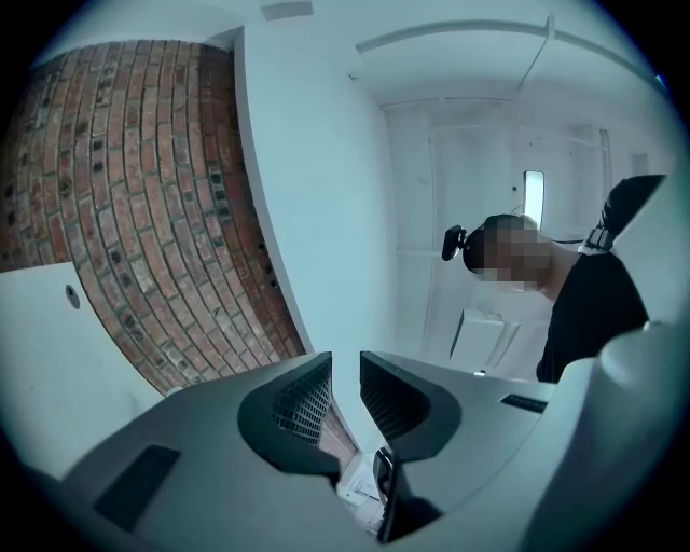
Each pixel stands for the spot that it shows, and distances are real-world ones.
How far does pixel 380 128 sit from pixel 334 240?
52.05 inches

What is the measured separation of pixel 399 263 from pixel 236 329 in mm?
1891

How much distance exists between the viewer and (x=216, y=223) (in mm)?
493

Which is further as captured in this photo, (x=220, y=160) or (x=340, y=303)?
(x=340, y=303)

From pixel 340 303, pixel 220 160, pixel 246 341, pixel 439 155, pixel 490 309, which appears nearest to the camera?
pixel 220 160

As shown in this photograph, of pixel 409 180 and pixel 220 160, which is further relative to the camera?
pixel 409 180

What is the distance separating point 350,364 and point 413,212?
5.524 feet

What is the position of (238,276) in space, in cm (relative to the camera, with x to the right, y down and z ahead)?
(-42.7, 0.4, 59.7)

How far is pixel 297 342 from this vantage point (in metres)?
0.906

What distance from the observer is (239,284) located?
1.981 feet

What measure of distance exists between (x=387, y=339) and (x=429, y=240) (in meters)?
1.376

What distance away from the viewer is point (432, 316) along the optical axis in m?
2.107

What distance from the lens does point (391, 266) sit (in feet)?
6.008

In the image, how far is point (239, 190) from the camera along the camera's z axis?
54.2 cm

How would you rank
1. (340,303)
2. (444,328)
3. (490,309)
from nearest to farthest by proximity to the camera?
(340,303)
(490,309)
(444,328)

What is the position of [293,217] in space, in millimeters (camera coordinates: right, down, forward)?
(-204, -239, 631)

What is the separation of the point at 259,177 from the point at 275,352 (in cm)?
81.0

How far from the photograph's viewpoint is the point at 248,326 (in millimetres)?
646

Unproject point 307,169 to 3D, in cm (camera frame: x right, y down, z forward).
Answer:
(-16.1, -47.6, 64.8)

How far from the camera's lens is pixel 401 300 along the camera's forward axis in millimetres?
2250

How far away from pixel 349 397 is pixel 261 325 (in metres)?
1.173

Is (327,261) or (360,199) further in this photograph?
(360,199)

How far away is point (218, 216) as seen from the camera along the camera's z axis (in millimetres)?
494
